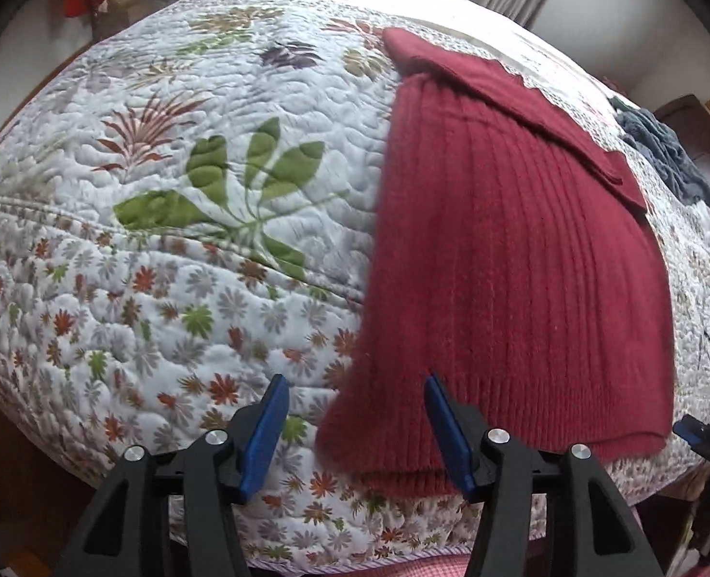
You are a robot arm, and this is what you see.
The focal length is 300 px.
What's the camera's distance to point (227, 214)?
127 mm
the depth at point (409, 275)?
152 mm
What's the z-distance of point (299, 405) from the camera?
120 mm
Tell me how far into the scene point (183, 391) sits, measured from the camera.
98 mm
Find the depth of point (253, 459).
67 mm
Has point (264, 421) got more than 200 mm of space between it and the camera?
No
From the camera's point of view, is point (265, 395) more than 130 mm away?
No
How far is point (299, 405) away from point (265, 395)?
29 mm
